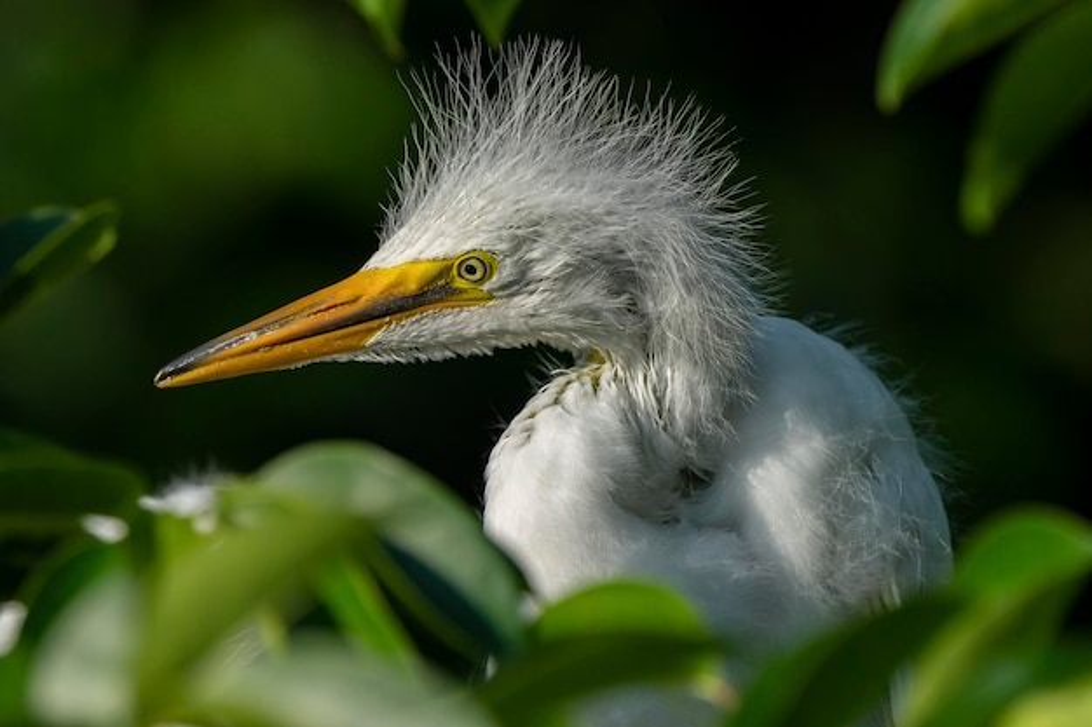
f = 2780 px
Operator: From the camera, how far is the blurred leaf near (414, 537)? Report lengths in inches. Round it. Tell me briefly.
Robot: The blurred leaf near (414, 537) appears at a camera distance of 29 in.
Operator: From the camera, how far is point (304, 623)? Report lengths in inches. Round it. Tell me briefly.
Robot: Point (304, 623) appears at a camera distance of 31 in.
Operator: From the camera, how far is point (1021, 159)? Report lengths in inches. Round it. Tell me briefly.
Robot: Point (1021, 159) appears at a camera distance of 32 in.
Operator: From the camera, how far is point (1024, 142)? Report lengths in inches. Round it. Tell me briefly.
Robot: Point (1024, 142) appears at a camera distance of 31 in.
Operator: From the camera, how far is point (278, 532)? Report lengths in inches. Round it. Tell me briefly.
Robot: Point (278, 532) appears at a camera distance of 27 in.
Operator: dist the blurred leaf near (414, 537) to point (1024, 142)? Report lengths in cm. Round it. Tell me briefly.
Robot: Measured point to point, the blurred leaf near (414, 537) and point (1024, 142) are 21 cm apart.
